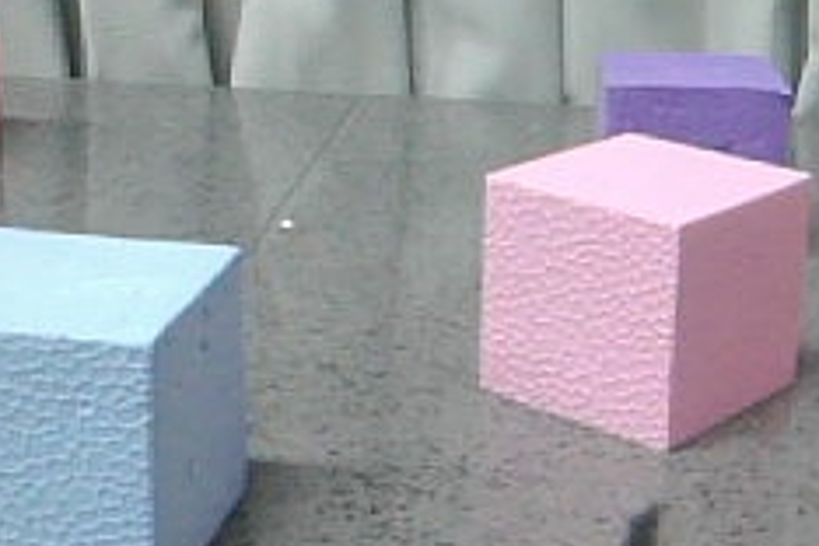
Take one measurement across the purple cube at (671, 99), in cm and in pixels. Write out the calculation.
Physical span ≈ 5.9 cm
Endpoints: (603, 92), (788, 112)
Apparent span = √((788 - 603)² + (112 - 92)²) = 186 px
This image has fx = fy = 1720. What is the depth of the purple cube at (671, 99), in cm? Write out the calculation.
Depth = focal length · physical span / apparent span = 1720 · 5.9 / 186 = 54.6 cm
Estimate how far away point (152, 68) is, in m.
0.77
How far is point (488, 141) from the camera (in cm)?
70.3
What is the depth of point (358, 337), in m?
0.49
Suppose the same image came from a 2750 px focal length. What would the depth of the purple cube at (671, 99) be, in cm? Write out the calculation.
Depth = focal length · physical span / apparent span = 2750 · 5.9 / 186 = 87.2 cm
